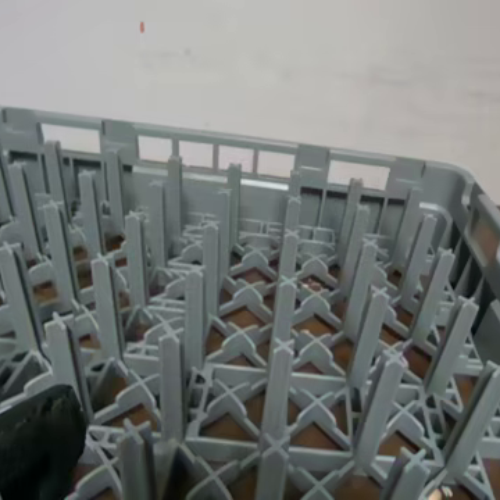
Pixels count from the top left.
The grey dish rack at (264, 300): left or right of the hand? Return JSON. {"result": "left"}
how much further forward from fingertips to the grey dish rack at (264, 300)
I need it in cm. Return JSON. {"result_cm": 24.7}
